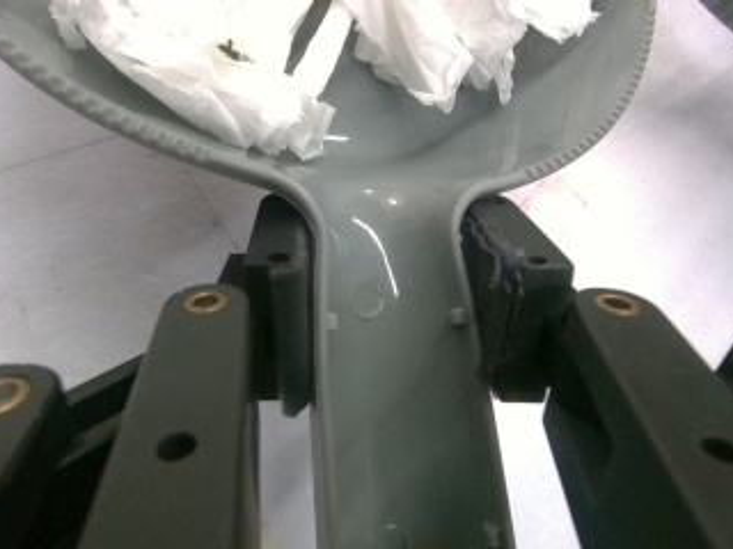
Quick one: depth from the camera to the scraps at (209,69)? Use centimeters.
about 9.7 centimeters

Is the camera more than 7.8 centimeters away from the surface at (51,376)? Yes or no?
no

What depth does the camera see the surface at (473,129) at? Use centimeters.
about 12.7 centimeters

